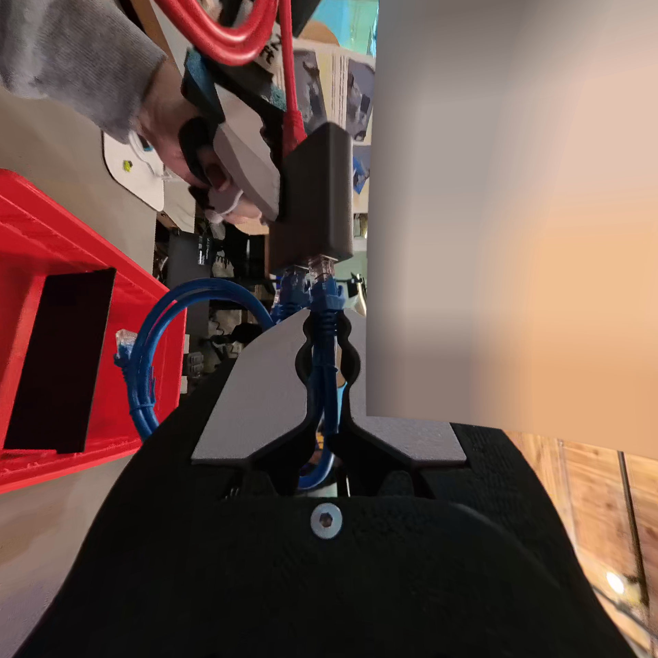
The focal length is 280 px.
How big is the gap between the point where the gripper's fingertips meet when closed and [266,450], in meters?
0.088

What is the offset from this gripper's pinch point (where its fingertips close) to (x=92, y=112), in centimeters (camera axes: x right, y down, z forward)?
(-17.8, -15.5, 6.4)

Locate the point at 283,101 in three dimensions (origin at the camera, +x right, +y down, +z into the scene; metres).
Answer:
(-0.033, -0.166, 0.202)

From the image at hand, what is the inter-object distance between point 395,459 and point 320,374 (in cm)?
6.4

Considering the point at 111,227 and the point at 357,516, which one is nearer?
the point at 357,516

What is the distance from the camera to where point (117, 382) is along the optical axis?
0.415 meters

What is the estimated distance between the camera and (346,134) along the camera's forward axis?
129 mm

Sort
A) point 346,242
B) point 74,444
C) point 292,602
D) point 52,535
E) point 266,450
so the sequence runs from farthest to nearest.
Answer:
point 52,535 > point 74,444 > point 346,242 > point 266,450 > point 292,602

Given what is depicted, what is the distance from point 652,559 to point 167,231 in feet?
11.791

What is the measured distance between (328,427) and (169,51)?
780 millimetres

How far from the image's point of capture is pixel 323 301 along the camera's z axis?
0.393ft

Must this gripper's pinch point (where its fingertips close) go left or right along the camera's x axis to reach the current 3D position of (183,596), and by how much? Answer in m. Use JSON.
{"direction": "left", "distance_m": 0.021}

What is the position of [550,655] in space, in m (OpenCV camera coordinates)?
(0.029, 0.043, 0.037)

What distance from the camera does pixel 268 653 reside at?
0.121ft

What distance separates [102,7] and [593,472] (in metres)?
3.614

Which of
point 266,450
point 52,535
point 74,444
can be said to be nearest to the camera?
point 266,450

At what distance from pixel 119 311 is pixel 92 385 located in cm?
18.8

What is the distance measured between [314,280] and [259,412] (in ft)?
0.229

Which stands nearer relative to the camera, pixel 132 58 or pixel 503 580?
pixel 503 580

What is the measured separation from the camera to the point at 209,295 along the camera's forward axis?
0.505ft

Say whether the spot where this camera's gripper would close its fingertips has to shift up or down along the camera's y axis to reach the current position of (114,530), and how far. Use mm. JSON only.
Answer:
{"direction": "down", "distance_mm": 46}

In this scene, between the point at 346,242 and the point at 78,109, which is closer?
the point at 346,242

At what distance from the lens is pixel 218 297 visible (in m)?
0.155

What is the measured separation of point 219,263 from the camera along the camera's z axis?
263.9 centimetres

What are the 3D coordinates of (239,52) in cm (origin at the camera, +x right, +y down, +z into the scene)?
(-3.6, -11.0, 11.0)

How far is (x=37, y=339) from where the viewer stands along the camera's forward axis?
0.291 meters

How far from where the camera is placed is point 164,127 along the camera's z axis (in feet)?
0.653
